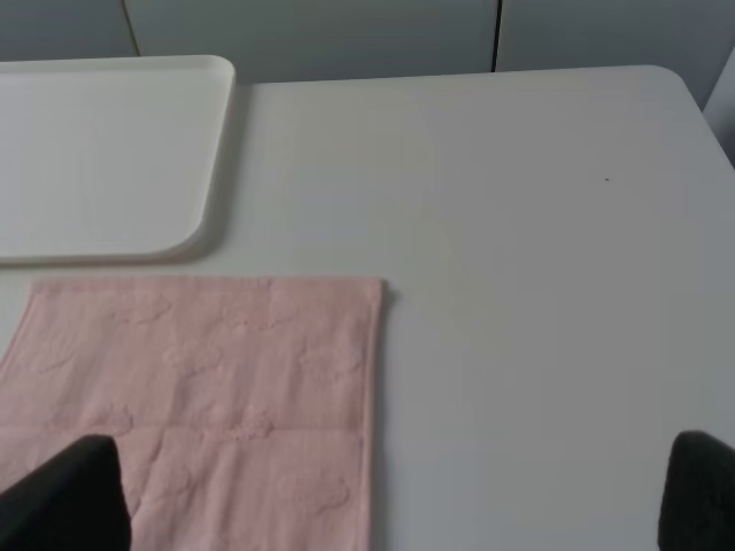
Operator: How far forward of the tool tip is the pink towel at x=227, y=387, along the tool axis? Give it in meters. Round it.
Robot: Looks like 0.26 meters.
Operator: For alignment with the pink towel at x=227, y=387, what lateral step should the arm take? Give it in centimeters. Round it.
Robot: That's 8 centimeters to the left.
